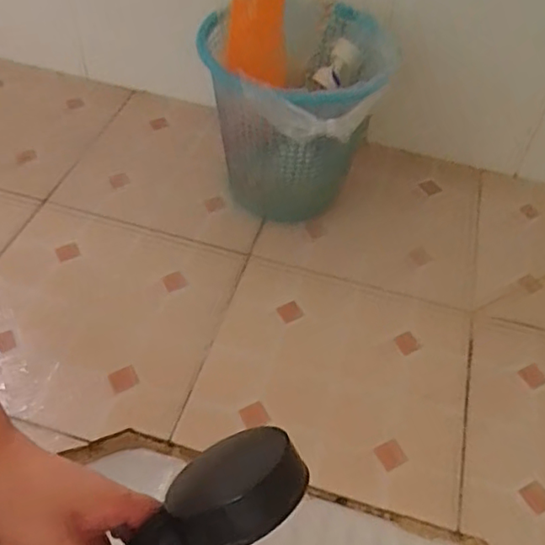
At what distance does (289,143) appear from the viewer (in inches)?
27.57

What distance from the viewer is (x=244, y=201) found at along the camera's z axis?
2.716 feet

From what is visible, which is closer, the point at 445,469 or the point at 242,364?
the point at 445,469

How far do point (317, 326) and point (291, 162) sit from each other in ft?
0.683

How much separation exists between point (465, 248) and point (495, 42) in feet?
0.962

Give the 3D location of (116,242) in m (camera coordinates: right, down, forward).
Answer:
(-0.208, -0.041, 0.778)

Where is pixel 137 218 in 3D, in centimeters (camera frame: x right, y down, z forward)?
(-18.8, -7.5, 81.1)

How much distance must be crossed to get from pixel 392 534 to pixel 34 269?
520mm

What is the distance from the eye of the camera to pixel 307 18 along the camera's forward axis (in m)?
0.733

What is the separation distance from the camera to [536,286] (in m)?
0.782

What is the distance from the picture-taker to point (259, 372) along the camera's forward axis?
67.0cm

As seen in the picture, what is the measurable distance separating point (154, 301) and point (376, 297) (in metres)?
0.279

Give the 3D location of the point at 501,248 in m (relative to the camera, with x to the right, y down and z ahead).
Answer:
(0.326, -0.035, 0.819)

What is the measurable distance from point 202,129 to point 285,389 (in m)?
0.480

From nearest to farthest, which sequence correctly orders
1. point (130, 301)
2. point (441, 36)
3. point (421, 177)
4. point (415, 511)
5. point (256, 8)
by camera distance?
point (415, 511) → point (256, 8) → point (130, 301) → point (441, 36) → point (421, 177)

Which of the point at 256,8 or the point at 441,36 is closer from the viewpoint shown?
the point at 256,8

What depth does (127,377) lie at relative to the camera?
64.9 cm

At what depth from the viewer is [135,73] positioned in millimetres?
1127

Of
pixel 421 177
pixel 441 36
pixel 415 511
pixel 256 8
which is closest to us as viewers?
pixel 415 511

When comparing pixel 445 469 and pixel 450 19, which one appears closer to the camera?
pixel 445 469

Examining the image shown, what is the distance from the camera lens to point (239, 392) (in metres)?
0.649

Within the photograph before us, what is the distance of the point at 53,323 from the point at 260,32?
0.428 meters

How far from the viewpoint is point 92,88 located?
959 millimetres
